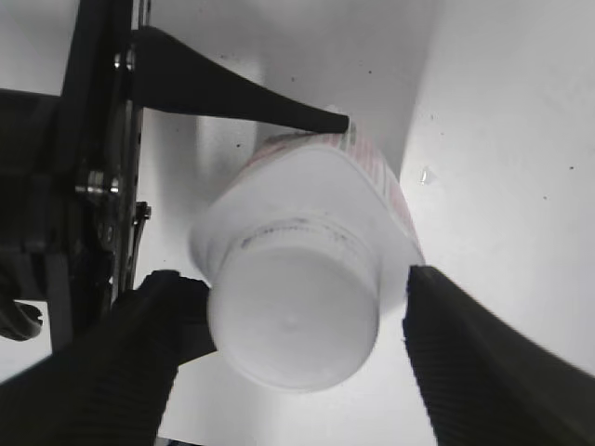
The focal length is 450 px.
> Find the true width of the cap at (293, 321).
roughly 4.0 cm
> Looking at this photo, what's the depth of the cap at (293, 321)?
Roughly 10.6 cm.
